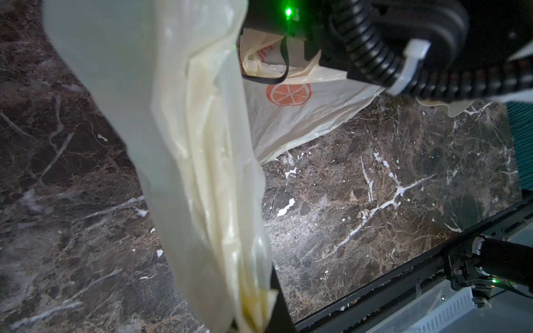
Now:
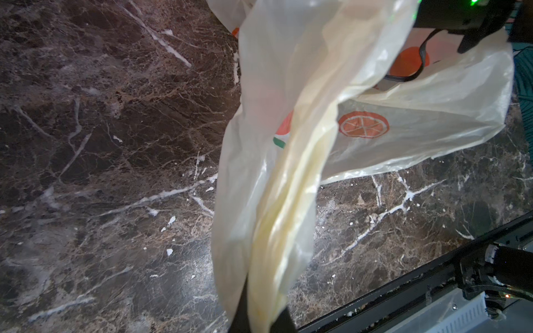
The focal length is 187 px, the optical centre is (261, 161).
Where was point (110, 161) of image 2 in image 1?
[95, 161]
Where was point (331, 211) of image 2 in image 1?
[324, 207]
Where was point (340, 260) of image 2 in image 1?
[333, 256]
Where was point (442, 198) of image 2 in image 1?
[432, 193]
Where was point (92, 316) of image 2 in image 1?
[79, 321]
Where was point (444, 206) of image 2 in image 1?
[433, 200]
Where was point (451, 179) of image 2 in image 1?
[440, 174]
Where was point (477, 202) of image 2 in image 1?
[465, 195]
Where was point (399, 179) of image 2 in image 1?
[390, 175]
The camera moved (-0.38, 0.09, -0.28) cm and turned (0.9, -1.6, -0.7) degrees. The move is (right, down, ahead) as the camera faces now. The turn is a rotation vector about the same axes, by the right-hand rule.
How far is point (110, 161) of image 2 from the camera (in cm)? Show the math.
Match in image 1: (95, 161)
Lens distortion: small
Corrected for the turn = (95, 161) rotated by (-0.9, 1.6, 0.7) degrees = (104, 162)
Disparity in x = 104 − 110 = -6 px, too small to triangulate
Estimated depth ≈ 18.8 cm
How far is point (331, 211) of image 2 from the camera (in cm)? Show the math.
Match in image 1: (324, 207)
Lens distortion: small
Corrected for the turn = (324, 207) rotated by (-0.9, 1.6, 0.7) degrees = (330, 211)
Disparity in x = 330 − 331 = -1 px, too small to triangulate
Estimated depth ≈ 26.3 cm
